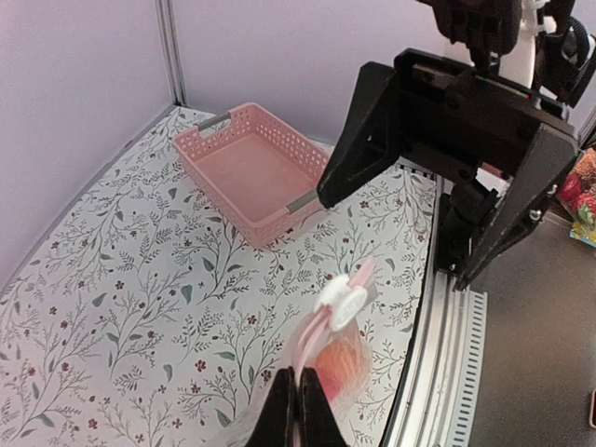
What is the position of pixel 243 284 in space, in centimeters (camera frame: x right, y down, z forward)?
(-8.3, 10.4, 49.7)

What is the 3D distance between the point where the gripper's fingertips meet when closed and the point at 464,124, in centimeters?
14.3

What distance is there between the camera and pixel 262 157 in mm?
679

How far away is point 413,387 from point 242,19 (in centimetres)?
79.6

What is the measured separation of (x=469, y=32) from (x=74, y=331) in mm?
598

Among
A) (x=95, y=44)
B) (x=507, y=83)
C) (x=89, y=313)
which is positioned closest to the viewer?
(x=507, y=83)

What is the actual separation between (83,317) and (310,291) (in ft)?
1.268

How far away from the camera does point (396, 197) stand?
0.634 metres

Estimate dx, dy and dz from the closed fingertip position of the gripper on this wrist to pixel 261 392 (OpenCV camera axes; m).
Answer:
(-0.047, 0.188, 0.300)

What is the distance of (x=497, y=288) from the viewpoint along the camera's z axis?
50.8 centimetres

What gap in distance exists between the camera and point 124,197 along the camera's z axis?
0.594 meters

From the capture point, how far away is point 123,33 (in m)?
0.564

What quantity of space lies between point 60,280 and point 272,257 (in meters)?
0.402

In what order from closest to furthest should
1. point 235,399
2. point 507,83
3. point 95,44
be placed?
1. point 507,83
2. point 235,399
3. point 95,44

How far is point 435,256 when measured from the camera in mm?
541

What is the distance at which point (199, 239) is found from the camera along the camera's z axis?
0.545 meters

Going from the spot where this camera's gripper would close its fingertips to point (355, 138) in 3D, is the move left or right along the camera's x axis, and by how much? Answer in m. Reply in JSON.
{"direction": "right", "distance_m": 0.027}

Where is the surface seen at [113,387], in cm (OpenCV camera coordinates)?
(-26.9, 24.9, 37.1)

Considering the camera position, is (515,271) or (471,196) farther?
(515,271)

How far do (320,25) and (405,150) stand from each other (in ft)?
1.751

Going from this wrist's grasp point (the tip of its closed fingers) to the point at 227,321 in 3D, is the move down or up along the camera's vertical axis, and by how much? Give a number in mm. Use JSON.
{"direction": "down", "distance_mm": 103}

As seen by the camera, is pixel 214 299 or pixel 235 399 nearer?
pixel 235 399

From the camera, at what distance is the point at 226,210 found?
0.538 metres

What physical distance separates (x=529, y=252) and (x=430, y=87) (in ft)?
2.026

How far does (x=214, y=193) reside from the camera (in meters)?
0.538

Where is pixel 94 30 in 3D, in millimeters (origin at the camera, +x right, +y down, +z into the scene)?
(-415, -391, 486)
